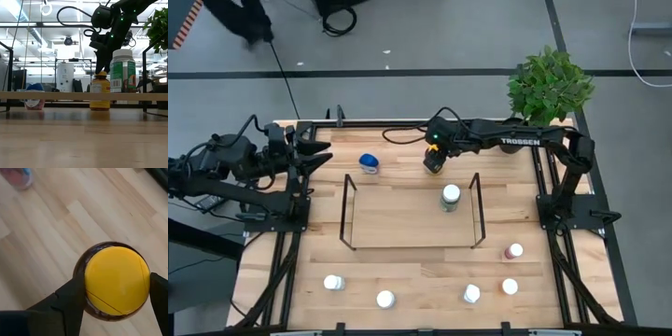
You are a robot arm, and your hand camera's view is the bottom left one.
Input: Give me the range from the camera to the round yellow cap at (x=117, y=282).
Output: Approximately 10.1 cm
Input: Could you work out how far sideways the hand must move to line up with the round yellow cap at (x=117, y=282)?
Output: Left 0.2 cm
